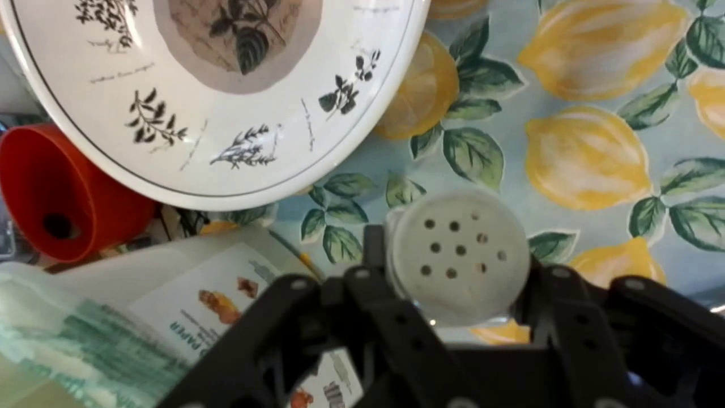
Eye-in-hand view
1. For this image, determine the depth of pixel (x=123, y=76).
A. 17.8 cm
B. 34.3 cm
B
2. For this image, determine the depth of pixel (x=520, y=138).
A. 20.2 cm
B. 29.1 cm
B
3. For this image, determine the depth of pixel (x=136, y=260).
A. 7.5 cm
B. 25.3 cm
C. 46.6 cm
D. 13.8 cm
B
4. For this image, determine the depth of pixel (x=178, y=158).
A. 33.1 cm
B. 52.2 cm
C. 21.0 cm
A
